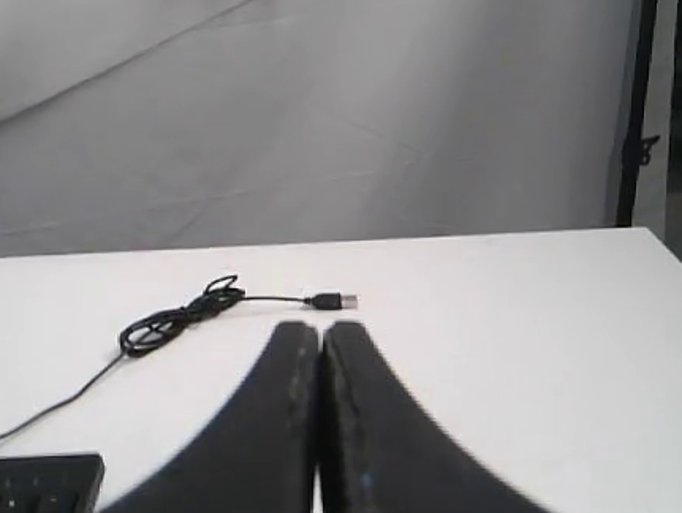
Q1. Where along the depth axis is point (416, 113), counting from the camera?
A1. Depth: 1113 millimetres.

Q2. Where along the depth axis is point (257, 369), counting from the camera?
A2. Depth: 98 millimetres.

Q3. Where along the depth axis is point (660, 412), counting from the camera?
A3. Depth: 473 millimetres.

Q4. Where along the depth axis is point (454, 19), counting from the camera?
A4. Depth: 1054 millimetres.

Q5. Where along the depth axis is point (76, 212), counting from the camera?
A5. Depth: 1154 millimetres.

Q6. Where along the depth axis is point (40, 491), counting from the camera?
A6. Depth: 385 millimetres.

